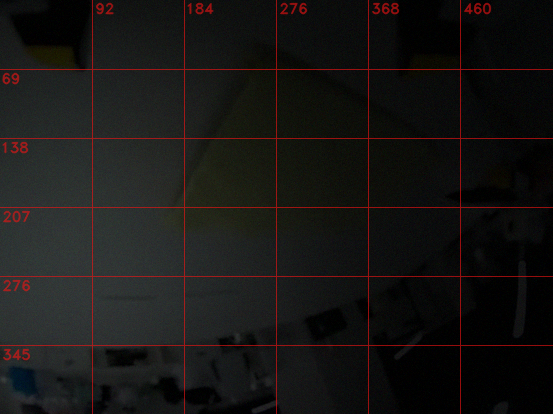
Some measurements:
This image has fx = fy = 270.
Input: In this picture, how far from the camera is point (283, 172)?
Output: Roughly 281mm from the viewpoint.
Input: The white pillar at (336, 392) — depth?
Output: Estimated at 2385mm.
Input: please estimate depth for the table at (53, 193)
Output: Estimated at 184mm.
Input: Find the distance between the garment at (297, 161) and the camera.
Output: That's 276mm.
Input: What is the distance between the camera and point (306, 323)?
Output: 2766mm.
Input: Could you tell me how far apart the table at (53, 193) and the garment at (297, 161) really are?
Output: About 245mm apart.
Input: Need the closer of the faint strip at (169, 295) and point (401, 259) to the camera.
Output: That's the faint strip at (169, 295).
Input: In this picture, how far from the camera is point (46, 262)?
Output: Depth: 256mm.
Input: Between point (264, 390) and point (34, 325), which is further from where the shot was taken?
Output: It's point (264, 390).
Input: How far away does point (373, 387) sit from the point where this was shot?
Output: 2583mm from the camera.
